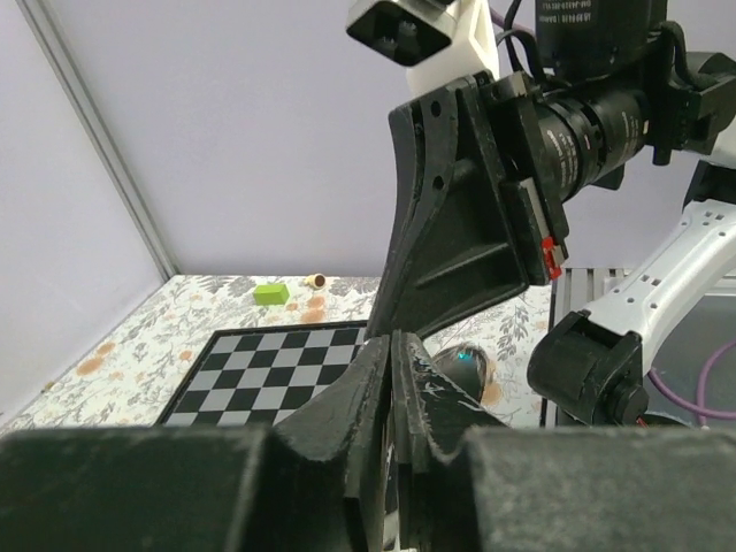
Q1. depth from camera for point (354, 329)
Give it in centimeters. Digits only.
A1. 67.8

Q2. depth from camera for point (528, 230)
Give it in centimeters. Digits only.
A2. 21.9

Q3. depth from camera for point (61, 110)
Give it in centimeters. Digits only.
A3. 80.6

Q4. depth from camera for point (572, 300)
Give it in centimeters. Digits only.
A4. 65.4

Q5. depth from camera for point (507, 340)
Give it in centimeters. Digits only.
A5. 62.1

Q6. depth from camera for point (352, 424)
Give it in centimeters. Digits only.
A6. 7.8

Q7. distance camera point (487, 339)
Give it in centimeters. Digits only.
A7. 63.0

